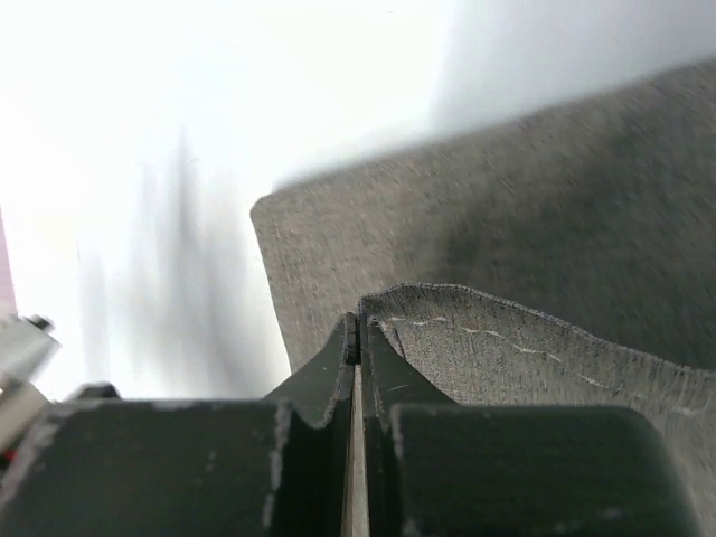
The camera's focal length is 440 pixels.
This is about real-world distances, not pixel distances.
**Question:** Please give distance of pixel (421, 276) from pixel (316, 206).
**Answer:** 7.3 centimeters

**Question:** From the camera's viewpoint, is pixel (118, 162) closer in than pixel (401, 276)? Write 1 for yes and 0 for no.
**Answer:** 0

**Question:** What distance separates pixel (309, 68) from the camera?
**Answer:** 22.8 centimeters

